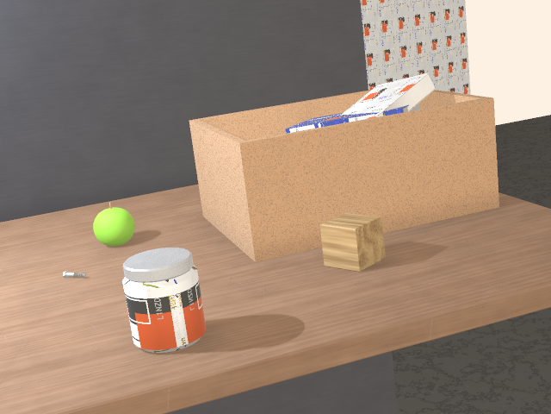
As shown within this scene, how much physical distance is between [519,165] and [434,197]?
13.747ft

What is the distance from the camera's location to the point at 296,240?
1153 mm

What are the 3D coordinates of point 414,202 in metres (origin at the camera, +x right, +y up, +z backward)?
(0.207, 0.007, -1.204)

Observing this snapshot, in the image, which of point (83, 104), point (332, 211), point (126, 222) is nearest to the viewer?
point (332, 211)

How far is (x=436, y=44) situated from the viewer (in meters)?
5.74

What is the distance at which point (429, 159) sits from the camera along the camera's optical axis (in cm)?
119.8

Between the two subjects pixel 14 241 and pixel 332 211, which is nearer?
pixel 332 211

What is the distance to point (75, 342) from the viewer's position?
93.5cm

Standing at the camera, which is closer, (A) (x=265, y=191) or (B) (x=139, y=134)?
(A) (x=265, y=191)

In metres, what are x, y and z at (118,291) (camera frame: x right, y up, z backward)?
(-0.211, -0.114, -1.087)

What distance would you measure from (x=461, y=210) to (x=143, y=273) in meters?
0.57

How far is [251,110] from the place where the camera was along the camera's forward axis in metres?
1.39

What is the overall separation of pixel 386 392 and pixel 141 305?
1.20 meters

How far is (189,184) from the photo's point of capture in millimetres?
1668

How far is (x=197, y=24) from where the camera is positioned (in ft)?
5.27

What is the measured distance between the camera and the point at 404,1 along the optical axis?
5418 millimetres

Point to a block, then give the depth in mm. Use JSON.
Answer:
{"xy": [353, 241], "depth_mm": 1041}

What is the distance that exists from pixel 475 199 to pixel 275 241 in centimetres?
32.5
